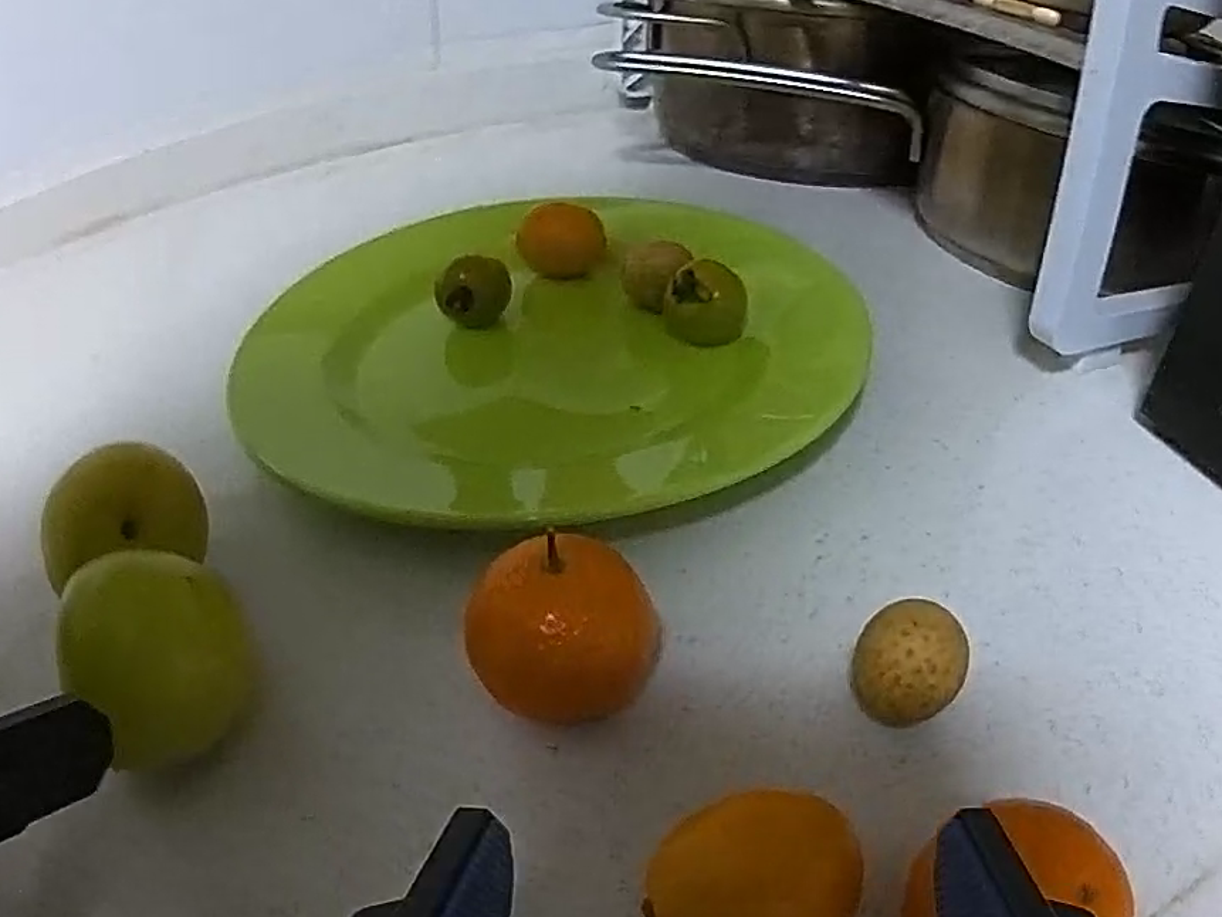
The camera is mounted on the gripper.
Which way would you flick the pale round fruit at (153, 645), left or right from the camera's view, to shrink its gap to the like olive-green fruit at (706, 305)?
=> Right.
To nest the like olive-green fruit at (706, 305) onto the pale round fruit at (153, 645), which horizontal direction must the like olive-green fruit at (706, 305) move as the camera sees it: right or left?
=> Left.
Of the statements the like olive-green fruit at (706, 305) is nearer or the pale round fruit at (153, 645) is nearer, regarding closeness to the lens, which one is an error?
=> The like olive-green fruit is nearer.
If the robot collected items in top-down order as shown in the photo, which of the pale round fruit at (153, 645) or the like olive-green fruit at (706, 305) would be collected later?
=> The pale round fruit.
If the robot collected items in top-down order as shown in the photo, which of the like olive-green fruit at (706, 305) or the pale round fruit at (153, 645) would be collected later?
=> The pale round fruit.
